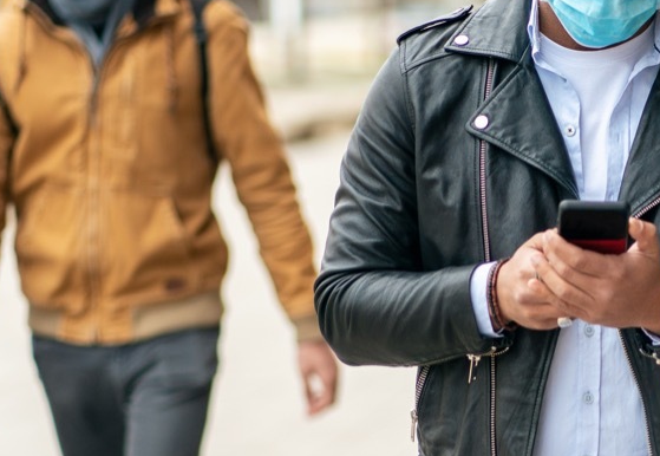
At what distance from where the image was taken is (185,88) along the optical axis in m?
4.64

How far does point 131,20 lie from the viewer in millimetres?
4629

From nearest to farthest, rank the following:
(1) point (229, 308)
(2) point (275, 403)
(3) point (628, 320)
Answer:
(3) point (628, 320), (2) point (275, 403), (1) point (229, 308)

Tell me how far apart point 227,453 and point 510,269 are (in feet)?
18.7

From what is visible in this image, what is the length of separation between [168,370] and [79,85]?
0.65 m

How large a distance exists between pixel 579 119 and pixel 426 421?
0.47 meters

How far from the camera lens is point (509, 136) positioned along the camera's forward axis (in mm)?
2785

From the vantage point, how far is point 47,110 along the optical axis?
4.58 meters

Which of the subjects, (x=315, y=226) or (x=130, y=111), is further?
(x=315, y=226)

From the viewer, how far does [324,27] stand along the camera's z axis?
53.1 meters

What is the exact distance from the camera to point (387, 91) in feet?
9.57

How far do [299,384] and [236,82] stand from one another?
5.06 meters

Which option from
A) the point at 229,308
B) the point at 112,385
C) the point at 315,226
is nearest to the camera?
the point at 112,385

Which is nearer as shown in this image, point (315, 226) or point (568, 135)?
point (568, 135)

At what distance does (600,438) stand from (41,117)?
6.94ft

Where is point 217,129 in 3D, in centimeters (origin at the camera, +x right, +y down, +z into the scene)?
(-25, -22, 468)

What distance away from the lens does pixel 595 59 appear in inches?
114

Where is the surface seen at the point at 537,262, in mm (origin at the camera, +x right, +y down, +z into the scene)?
(254, 43, 2565)

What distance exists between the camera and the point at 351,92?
31.6 meters

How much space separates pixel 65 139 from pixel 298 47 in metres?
33.6

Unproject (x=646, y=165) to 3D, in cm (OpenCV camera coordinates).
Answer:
(42, -8, 277)

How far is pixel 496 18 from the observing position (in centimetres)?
290

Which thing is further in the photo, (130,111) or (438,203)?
(130,111)
